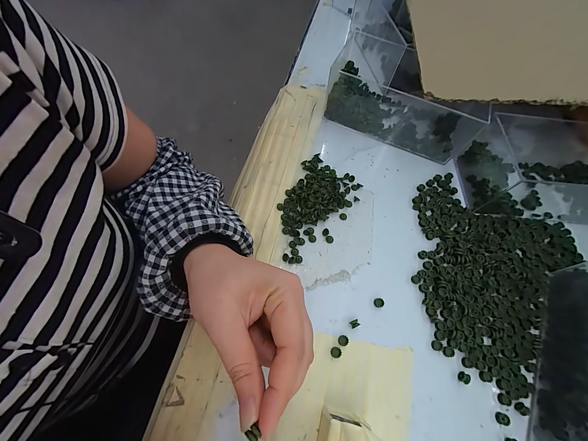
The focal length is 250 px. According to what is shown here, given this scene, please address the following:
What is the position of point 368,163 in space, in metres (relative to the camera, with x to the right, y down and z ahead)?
(0.093, -0.072, 0.313)

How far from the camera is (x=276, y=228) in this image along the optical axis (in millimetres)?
263

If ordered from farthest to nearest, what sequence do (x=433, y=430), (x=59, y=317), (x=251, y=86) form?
(x=251, y=86) → (x=433, y=430) → (x=59, y=317)

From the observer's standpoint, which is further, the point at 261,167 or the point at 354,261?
the point at 261,167

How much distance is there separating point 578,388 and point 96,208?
0.39 metres

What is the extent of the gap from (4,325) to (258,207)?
19.5 cm

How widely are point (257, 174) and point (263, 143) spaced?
0.161 ft

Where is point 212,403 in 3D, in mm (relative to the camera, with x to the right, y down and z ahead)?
(-65, 146, 198)

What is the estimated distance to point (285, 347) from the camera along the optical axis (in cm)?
14.4

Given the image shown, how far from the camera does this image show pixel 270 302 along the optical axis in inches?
6.23

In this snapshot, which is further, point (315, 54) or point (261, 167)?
point (315, 54)

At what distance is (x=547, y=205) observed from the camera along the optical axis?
29.8cm

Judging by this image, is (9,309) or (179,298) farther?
(179,298)

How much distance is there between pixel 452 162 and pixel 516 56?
0.16 metres

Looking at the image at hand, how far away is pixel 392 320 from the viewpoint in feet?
0.77

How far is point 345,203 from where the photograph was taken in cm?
28.4

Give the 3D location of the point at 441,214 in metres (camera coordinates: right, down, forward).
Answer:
(0.167, -0.006, 0.283)

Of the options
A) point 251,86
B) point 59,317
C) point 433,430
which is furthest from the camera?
point 251,86

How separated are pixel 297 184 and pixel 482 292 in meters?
0.22

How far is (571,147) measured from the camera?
0.34 meters

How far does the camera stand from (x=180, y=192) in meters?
0.27

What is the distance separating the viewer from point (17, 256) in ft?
0.46

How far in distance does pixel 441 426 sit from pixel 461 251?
155 millimetres
